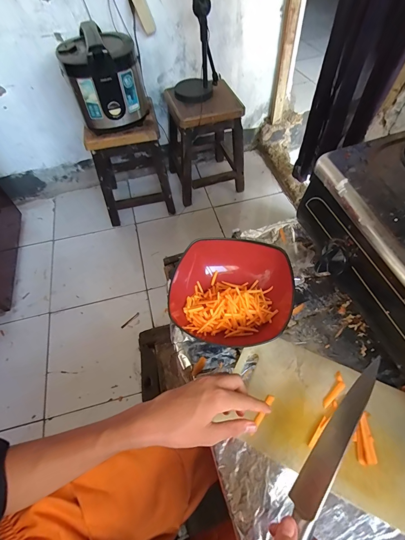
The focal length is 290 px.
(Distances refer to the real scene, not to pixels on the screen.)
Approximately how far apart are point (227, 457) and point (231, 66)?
159.3 centimetres

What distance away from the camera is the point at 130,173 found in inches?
64.92

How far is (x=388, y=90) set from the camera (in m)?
0.855

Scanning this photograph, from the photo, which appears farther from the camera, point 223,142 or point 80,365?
point 223,142

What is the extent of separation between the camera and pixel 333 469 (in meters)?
0.289

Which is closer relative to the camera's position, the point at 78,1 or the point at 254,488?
the point at 254,488

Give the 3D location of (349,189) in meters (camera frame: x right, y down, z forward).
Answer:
(0.195, -0.106, 0.380)

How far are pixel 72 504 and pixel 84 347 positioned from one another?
776 mm

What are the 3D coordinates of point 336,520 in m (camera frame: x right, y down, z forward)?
(0.149, 0.279, 0.319)

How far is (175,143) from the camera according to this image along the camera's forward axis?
5.023 ft

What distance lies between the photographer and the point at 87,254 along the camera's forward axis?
4.539ft

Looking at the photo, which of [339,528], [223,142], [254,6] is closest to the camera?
[339,528]

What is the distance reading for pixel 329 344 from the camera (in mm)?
430

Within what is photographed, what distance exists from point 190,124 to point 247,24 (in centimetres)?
55.5

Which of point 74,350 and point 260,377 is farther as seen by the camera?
point 74,350

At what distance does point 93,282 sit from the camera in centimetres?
130.0

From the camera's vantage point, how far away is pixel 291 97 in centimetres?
166.8

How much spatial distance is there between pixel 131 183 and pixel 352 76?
1163 mm

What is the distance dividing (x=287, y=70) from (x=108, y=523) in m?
1.783

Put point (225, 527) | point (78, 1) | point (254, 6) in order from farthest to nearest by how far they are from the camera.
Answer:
point (254, 6) > point (78, 1) > point (225, 527)

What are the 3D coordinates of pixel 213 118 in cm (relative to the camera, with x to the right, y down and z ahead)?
(4.5, -63.2, 119.6)

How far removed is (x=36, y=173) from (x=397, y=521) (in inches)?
74.20

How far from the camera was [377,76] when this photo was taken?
908 mm
